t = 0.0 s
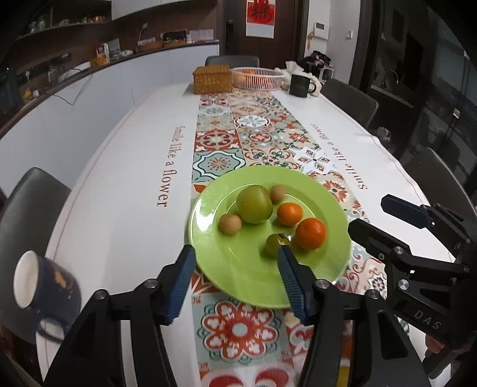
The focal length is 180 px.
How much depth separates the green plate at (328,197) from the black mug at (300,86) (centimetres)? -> 36.9 cm
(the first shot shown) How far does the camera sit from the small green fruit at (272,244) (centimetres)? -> 20.3 cm
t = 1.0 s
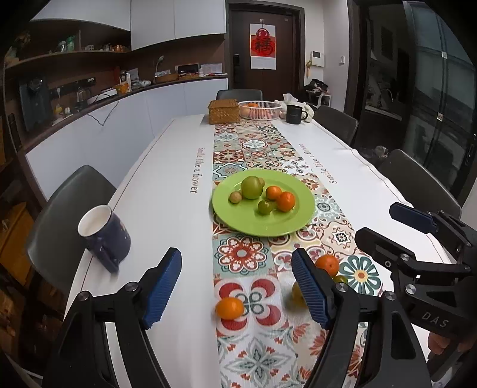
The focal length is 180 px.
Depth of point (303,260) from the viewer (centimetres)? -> 10.0 cm
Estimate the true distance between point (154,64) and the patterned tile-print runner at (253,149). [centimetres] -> 199.2 cm
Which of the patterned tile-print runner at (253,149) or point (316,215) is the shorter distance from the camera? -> point (316,215)
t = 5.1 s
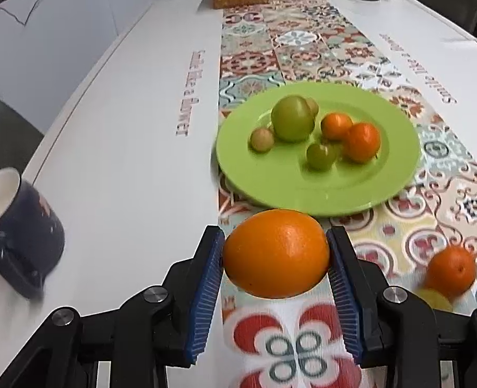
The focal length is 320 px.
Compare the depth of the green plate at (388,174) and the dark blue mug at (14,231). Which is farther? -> the green plate
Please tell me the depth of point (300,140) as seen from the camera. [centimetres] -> 34.8 cm
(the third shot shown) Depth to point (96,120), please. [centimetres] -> 45.8 cm
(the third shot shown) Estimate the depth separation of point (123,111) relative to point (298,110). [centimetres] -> 14.4 cm
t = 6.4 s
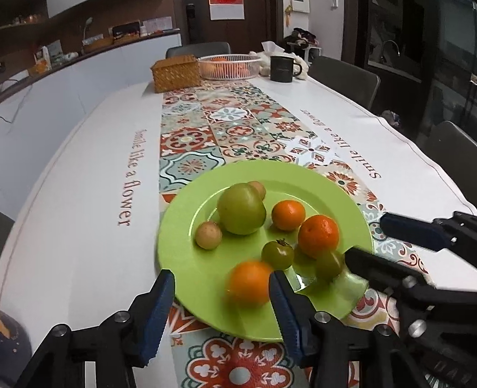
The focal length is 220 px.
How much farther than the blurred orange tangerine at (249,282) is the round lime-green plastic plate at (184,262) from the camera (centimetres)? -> 3.8 cm
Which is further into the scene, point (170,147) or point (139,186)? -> point (170,147)
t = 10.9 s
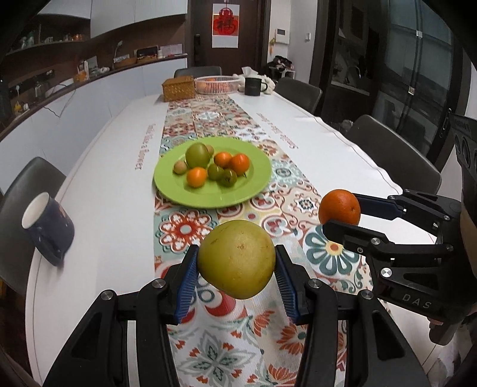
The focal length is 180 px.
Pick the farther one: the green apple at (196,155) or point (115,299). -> the green apple at (196,155)
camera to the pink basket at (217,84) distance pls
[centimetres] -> 77.1 cm
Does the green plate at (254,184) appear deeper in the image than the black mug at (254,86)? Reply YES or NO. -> NO
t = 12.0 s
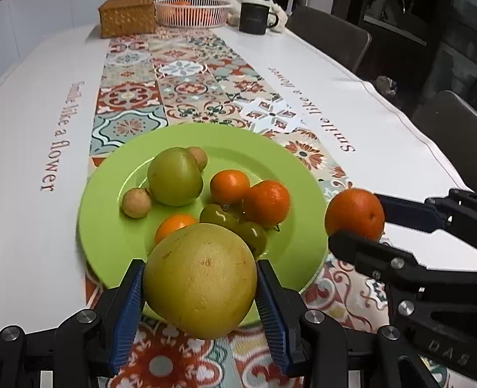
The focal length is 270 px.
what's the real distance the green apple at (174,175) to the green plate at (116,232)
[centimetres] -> 6.6 cm
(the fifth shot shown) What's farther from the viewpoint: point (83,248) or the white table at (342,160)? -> the white table at (342,160)
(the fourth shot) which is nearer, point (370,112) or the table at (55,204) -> the table at (55,204)
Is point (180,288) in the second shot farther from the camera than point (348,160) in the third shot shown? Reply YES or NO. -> NO
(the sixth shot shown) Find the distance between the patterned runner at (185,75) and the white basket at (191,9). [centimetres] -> 38.3 cm
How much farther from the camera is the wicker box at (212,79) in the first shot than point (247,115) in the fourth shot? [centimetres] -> 13.3 cm
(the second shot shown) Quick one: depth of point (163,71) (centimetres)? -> 161.7 cm
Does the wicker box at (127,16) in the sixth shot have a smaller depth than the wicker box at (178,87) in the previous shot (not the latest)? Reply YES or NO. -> YES
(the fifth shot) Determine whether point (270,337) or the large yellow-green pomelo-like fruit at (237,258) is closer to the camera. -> the large yellow-green pomelo-like fruit at (237,258)
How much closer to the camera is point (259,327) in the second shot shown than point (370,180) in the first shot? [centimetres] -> 11.9 cm
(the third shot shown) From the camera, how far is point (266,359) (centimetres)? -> 20.7 cm
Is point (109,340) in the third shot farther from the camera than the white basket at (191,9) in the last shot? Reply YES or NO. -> NO
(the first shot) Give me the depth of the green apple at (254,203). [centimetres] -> 21.6 cm
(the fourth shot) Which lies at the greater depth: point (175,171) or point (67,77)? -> point (67,77)
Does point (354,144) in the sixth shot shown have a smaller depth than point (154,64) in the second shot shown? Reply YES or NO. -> YES
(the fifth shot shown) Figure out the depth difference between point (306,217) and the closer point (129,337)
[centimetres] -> 13.5 cm
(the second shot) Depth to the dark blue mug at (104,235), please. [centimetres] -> 23.9 cm
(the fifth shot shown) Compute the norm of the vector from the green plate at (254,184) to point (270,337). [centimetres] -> 22.8 cm
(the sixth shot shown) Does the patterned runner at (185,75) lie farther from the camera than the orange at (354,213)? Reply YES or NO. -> YES
